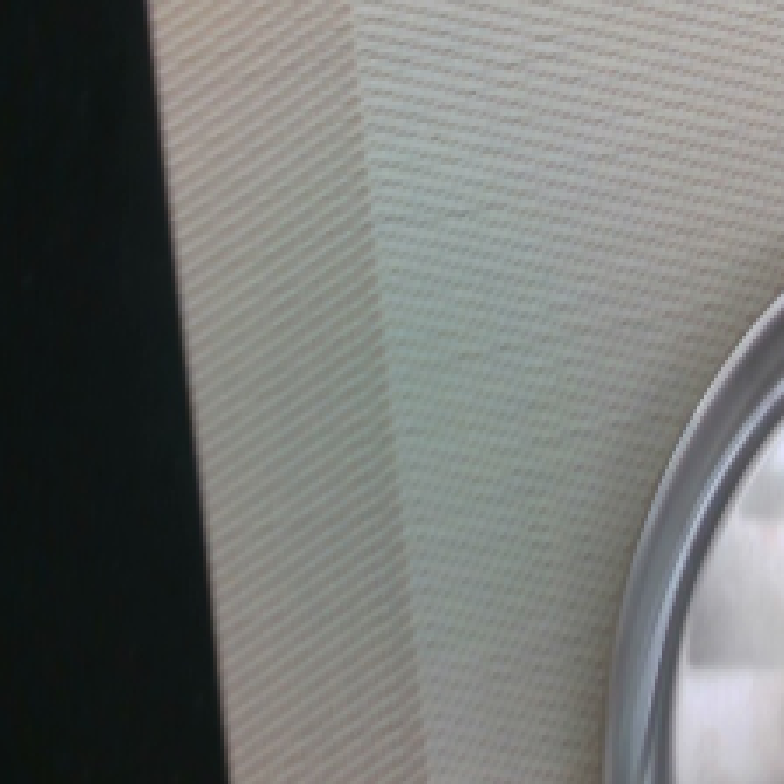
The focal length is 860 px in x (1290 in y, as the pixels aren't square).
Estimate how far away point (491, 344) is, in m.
0.187
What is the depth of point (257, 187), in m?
0.186
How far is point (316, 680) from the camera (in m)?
0.185
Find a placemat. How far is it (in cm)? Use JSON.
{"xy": [491, 351], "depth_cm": 18.7}
